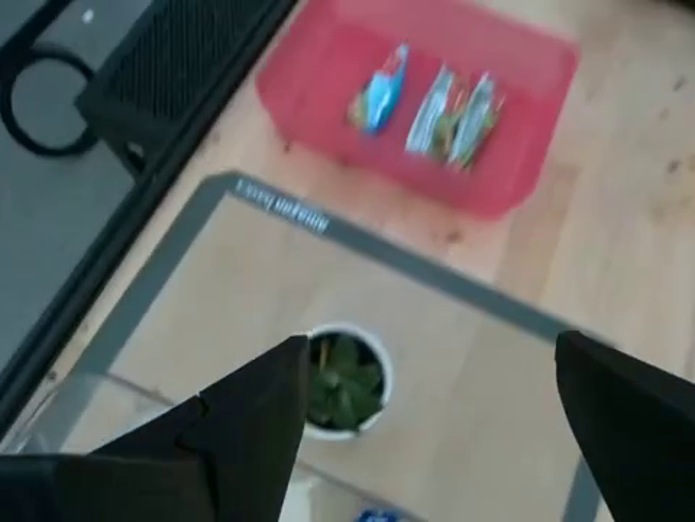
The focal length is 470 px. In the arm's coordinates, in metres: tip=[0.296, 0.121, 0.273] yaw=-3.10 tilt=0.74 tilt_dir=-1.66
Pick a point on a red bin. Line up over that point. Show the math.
Red bin: pixel (417, 97)
Going straight down, the gripper lands at: (367, 416)
Gap right in the picture ≈ 0.052 m
Gap up in the picture ≈ 0.314 m
Picture right, in the arm's axes = (cos(yaw), sin(yaw)) = (cos(-3.10), sin(-3.10)) = (-0.999, -0.042)
Picture up, in the arm's axes = (-sin(yaw), cos(yaw)) = (0.042, -0.999)
Move = gap right · picture right + gap up · picture up = 0.052 · (-0.999, -0.042) + 0.314 · (0.042, -0.999) = (-0.039, -0.316) m
New position = tip + move = (0.296, 0.121) + (-0.039, -0.316) = (0.257, -0.195) m
Distance to move = √((-0.039)² + (-0.316)²) = 0.318 m
Lined up to begin with (within 0.02 m)? 0.318 ≥ 0.02, so no
